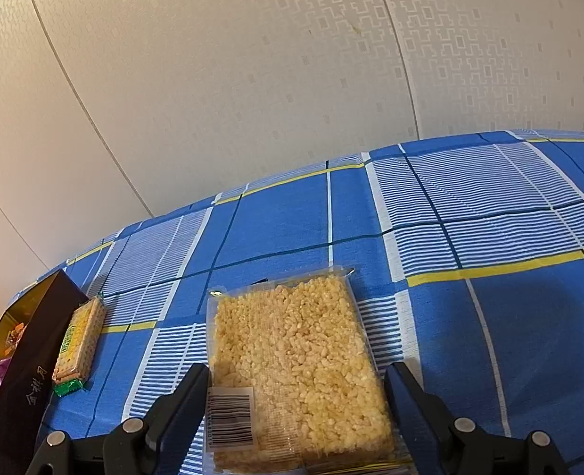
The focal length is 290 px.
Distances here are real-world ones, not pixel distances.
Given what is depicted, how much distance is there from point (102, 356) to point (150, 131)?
0.908 feet

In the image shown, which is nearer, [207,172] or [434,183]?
[434,183]

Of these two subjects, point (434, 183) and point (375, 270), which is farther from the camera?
point (434, 183)

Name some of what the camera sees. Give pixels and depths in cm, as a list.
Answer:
- pale papered wall [256,76]: 28.9 cm
- green-ended cracker pack [80,341]: 19.3 cm
- blue checked cloth [515,222]: 15.1 cm

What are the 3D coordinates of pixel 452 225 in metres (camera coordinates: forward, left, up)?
(0.169, -0.103, 0.011)

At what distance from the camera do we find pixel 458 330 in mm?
115

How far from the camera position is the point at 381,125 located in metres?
0.312

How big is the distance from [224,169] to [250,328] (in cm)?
27.6

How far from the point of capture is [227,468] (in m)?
0.081

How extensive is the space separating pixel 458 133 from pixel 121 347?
1.375 ft

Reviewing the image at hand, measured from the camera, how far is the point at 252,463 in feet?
0.262

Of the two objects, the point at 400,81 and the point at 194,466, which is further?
the point at 400,81

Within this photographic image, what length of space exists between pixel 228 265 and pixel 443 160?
0.208m

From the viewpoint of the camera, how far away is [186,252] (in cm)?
26.5

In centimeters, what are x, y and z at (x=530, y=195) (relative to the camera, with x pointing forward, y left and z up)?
(16.3, -17.8, 4.1)

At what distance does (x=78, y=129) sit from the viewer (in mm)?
322

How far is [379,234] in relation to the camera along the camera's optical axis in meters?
0.186

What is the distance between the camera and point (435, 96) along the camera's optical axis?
0.279 m
